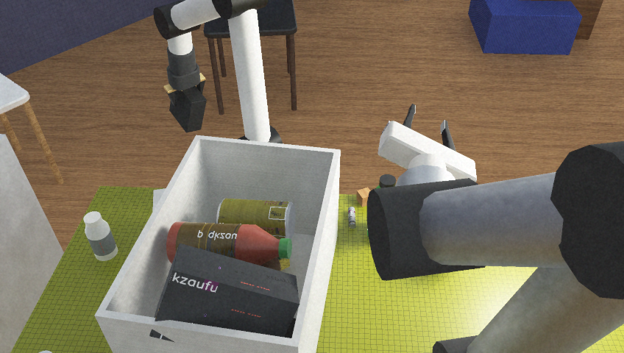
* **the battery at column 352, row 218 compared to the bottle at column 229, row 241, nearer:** The bottle
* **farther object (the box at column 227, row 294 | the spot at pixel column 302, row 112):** The spot at pixel column 302, row 112
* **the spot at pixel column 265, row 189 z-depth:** 981 millimeters
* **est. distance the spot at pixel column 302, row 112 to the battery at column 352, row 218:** 1732 millimeters
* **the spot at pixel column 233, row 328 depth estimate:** 665 millimeters
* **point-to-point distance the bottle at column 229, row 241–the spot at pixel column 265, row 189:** 233 millimeters
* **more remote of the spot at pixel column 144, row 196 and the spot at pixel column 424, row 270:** The spot at pixel column 144, row 196
